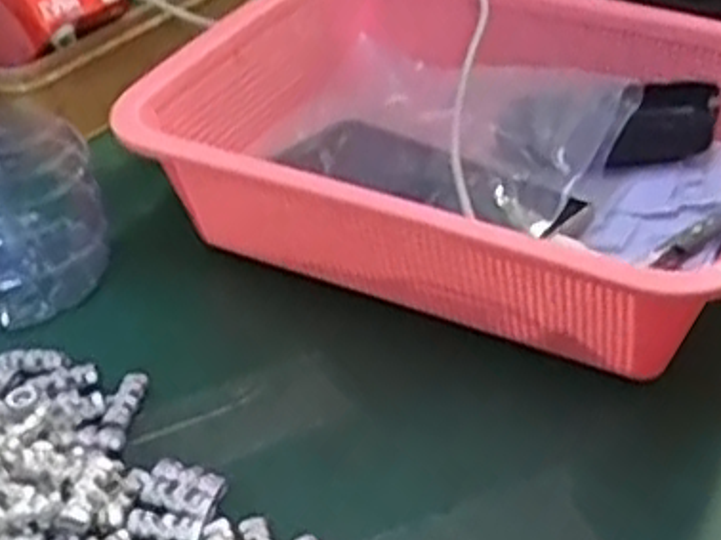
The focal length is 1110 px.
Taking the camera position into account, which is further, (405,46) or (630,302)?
(405,46)

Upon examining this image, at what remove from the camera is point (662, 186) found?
1.723 feet

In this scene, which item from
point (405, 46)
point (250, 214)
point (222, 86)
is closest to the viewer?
point (250, 214)

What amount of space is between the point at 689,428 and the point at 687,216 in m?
0.12

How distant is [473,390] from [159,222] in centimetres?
19.9

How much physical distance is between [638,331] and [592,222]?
0.10m

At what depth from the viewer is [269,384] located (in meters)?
0.48

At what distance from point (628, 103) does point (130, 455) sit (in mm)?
275

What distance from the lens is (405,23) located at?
62.6 cm

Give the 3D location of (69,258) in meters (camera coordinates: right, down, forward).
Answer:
(-0.140, -0.005, 0.547)

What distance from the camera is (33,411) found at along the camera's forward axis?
44.1cm

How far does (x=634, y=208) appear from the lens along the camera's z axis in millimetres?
529

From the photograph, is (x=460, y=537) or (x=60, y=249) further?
(x=60, y=249)

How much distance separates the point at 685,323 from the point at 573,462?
0.07 meters

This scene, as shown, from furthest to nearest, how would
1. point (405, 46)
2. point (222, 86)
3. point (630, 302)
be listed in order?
point (405, 46)
point (222, 86)
point (630, 302)

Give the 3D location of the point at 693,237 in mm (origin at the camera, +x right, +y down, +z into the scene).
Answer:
(162, -16, 535)

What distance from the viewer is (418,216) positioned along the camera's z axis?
44.3 centimetres

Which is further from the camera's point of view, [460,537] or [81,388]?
[81,388]

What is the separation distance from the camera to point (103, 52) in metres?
0.63

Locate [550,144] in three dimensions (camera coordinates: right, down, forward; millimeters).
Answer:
(91, -60, 530)

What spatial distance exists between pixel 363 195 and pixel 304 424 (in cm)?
9.8

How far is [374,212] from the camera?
455mm

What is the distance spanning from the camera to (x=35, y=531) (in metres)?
0.40
